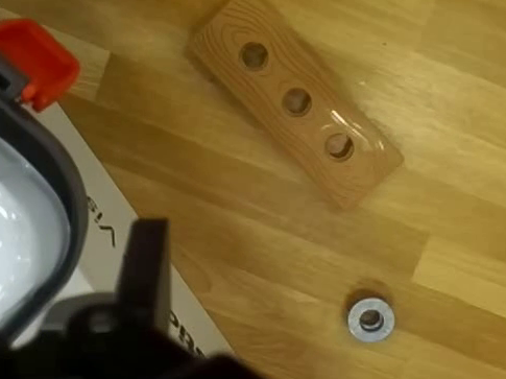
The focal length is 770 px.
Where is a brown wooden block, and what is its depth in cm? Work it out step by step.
Position in the image: (249, 49)
Edges: (217, 14), (378, 182)
Apparent size = √((378 - 217)² + (182 - 14)²) = 233 px
Real size ≈ 11.5 cm
Depth = focal length · real size / apparent size = 770 · 11.5 / 233 = 38.0 cm
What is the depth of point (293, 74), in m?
0.37
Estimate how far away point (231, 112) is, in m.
0.38
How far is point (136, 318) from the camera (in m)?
0.12
